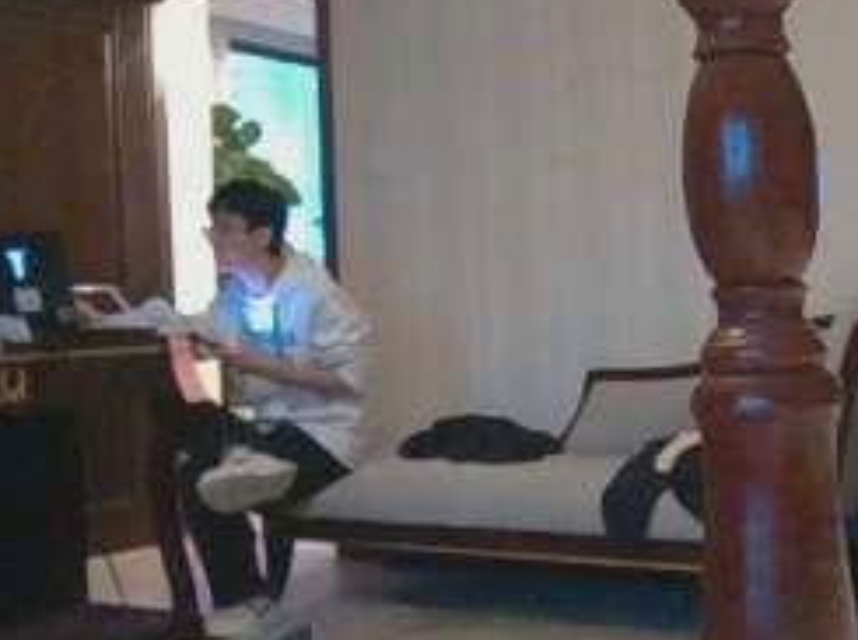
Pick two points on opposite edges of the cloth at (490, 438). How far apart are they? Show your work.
Actual size ≈ 46.2 cm
Edges: (407, 438), (555, 438)
Size in the image = 555 - 407 = 148 px
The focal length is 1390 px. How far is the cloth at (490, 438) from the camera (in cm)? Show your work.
Distance from the camera = focal length * actual size / size in the image = 1390 * 46.2 / 148 = 433.9 cm
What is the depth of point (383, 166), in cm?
459.5
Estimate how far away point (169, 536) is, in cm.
356.1
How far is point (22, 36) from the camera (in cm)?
466.8
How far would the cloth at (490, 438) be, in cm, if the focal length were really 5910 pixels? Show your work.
Distance from the camera = focal length * actual size / size in the image = 5910 * 46.2 / 148 = 1844.9 cm
